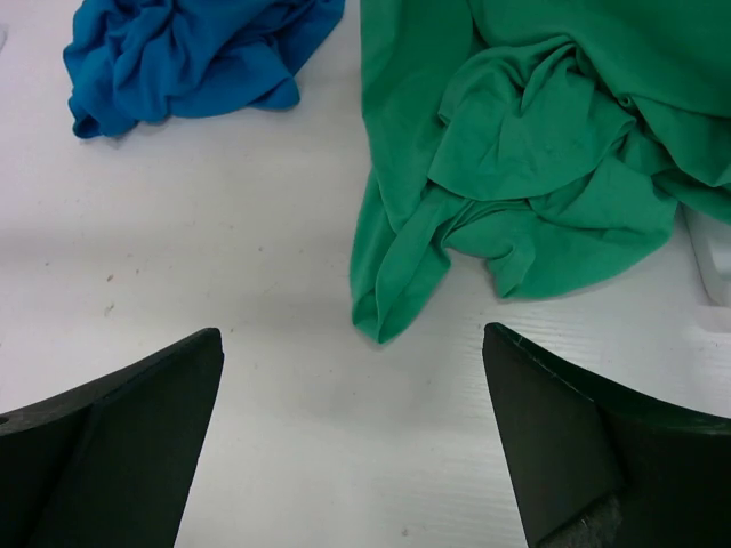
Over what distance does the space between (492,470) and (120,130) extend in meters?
0.419

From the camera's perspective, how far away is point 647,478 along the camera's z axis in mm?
61

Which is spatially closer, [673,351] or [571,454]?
[571,454]

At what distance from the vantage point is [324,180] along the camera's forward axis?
1.148ft

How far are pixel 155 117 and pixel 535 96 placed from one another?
0.324 m

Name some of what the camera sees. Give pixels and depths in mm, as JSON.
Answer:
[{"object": "large green shirt", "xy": [537, 148], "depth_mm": 265}]

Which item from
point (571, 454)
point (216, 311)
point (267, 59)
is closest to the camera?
point (571, 454)

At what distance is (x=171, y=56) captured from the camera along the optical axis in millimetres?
380

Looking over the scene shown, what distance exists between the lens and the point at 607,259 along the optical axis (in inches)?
10.46

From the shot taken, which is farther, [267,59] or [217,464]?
[267,59]

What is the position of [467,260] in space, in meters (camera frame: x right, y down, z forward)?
(0.066, -0.011, 0.298)

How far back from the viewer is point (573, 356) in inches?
10.24

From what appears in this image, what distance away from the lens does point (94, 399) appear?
0.087 m

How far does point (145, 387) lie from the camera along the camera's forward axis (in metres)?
0.098

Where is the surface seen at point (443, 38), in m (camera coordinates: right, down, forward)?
(0.061, -0.190, 0.357)

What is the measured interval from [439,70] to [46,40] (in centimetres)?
47.5

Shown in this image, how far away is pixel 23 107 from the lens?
0.477m

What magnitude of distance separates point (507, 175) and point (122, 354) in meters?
0.294
